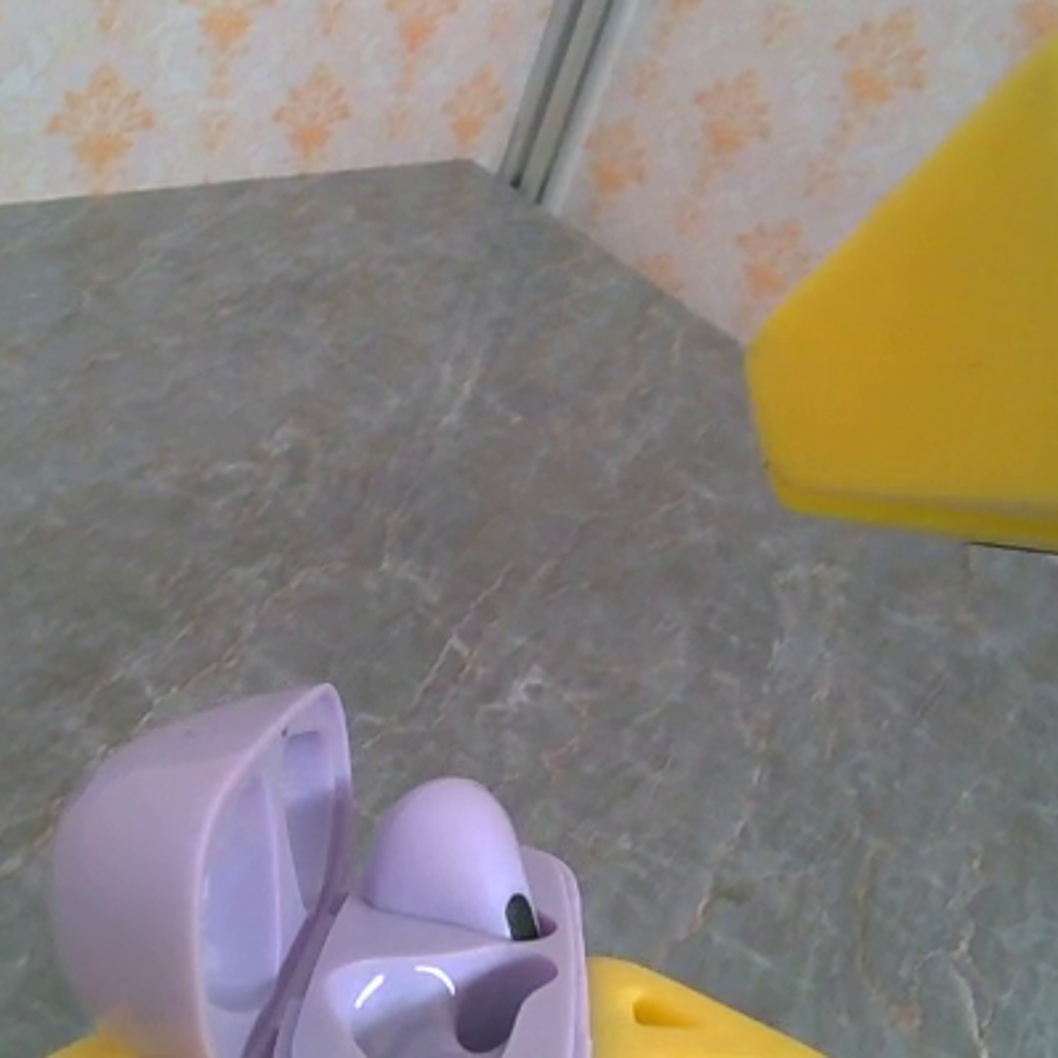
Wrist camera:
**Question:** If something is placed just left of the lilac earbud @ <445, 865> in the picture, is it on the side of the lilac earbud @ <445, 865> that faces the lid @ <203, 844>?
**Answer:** Yes.

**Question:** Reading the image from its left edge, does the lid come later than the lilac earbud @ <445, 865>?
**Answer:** No.

